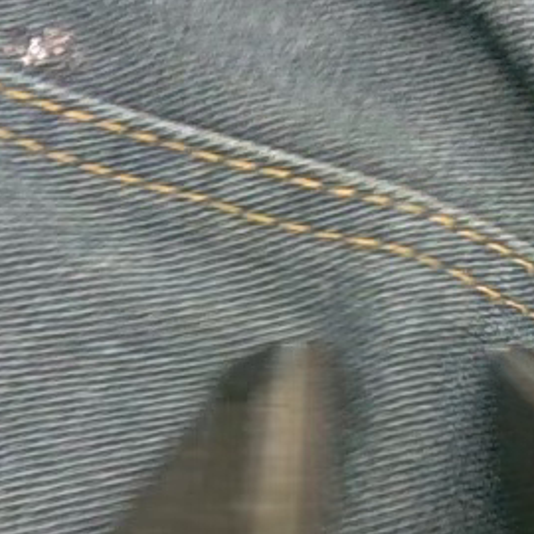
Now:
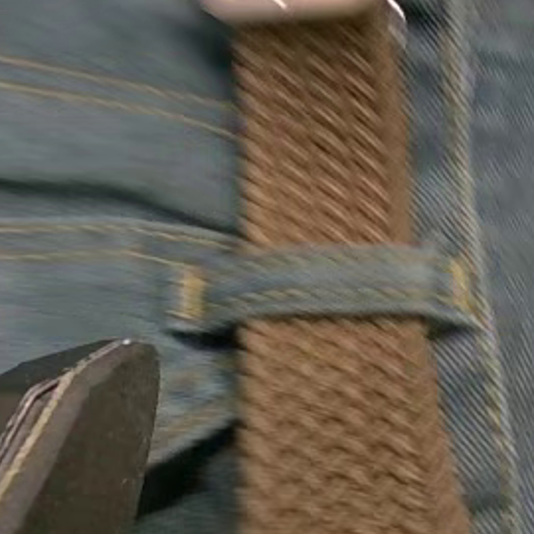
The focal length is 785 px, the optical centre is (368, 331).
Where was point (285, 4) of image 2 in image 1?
out of view
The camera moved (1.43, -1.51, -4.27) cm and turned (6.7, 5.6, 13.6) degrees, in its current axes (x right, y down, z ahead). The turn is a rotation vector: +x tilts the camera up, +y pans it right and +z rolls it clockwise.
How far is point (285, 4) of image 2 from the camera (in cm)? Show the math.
In image 1: out of view, so can't triangulate
Estimated depth ≈ 15.6 cm
